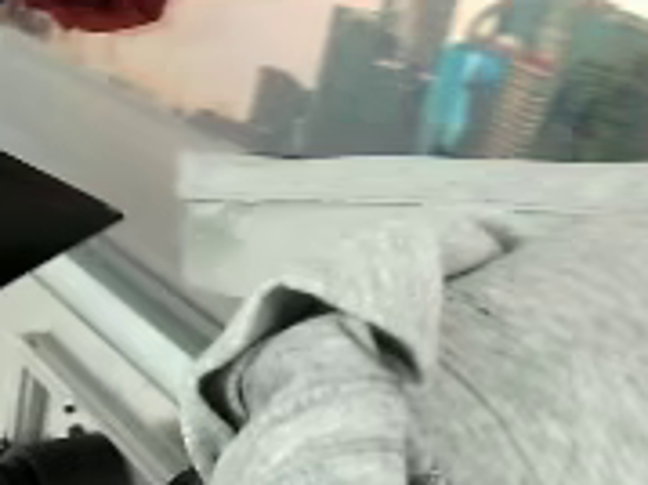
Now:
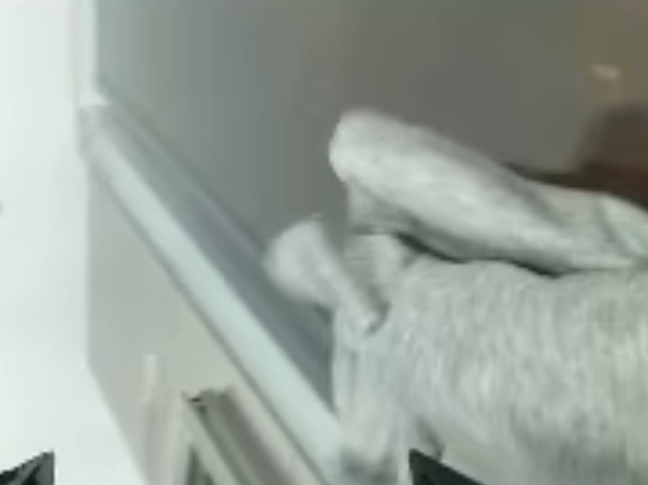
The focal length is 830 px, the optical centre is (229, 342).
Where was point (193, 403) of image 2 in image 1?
[25, 339]
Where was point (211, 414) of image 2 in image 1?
[43, 343]
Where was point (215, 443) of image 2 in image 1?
[49, 358]
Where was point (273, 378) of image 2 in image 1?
[96, 300]
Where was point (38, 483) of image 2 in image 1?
on the gripper
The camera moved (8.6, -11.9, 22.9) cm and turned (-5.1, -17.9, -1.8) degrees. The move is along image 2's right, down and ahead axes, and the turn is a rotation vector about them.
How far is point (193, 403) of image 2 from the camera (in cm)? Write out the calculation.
Same point in image 1: (25, 339)
Lens distortion: small
Without the rotation = (25, 339) rotated by (5.1, 17.9, 1.8) degrees = (290, 263)
Shift in y = 263 - 403 = -140 px
Pixels from centre = 263 - 342 = -79 px
Depth = (focal length * move down - pixels from centre * move ahead) / shift = (830 * (-11.9) - (-79) * 22.9) / (-140) = (-9877 - (-1809.1)) / (-140) = -8067.9 / (-140) = 57.6 cm
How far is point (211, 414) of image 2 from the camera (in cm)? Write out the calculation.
Same point in image 1: (43, 343)
Lens distortion: small
Without the rotation = (43, 343) rotated by (5.1, 17.9, 1.8) degrees = (307, 267)
Shift in y = 267 - 414 = -147 px
Pixels from centre = 267 - 342 = -75 px
Depth = (focal length * move down - pixels from centre * move ahead) / shift = (830 * (-11.9) - (-75) * 22.9) / (-147) = (-9877 - (-1717.5)) / (-147) = -8159.5 / (-147) = 55.5 cm
